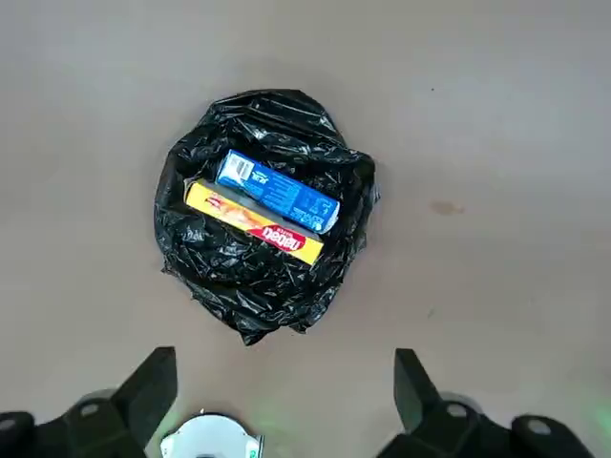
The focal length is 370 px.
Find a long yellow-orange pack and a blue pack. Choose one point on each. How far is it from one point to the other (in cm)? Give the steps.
Long yellow-orange pack: pixel (253, 222), depth ≈ 50.8 cm
Blue pack: pixel (277, 193), depth ≈ 53.3 cm
Offset across the image ≈ 5.3 cm
Depth offset = 53.3 − 50.8 = 2.5 cm
Straight-line distance = √(offset across the image² + depth offset²) = √(5.3² + 2.5²) = 5.9 cm
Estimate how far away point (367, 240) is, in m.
0.639
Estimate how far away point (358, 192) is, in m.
0.580
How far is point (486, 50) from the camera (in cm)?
56.0
